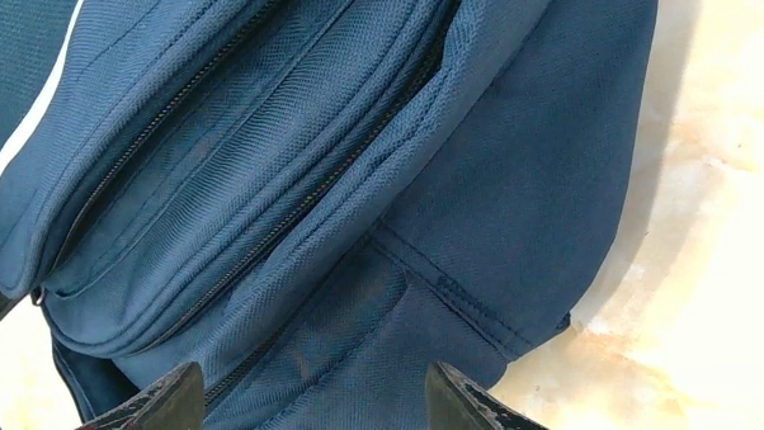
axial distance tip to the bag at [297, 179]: 3 centimetres.
